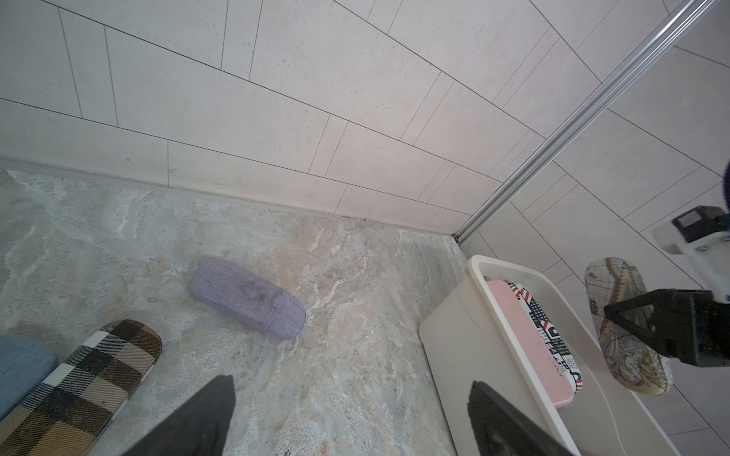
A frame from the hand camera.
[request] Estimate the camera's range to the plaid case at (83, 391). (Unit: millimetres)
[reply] 216 millimeters.
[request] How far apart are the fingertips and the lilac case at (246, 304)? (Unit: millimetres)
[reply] 277 millimeters.
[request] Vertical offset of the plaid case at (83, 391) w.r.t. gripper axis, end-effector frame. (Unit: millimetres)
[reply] Down: 118 millimeters.
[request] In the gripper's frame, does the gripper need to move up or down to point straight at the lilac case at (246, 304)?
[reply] Down.
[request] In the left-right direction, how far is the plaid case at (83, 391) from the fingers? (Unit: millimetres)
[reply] Left: 232 millimeters.
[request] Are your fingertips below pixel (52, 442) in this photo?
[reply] No.
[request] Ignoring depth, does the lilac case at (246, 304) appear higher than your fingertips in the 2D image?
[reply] Yes.
